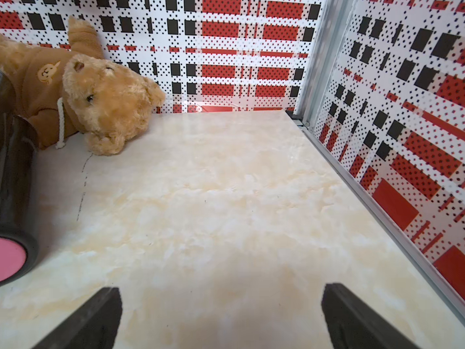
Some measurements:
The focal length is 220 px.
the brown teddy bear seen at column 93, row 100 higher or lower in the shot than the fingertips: Higher.
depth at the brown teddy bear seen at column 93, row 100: 30.9 cm.
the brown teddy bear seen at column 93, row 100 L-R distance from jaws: Left 17.8 cm.
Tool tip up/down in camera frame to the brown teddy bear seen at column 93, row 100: Up.
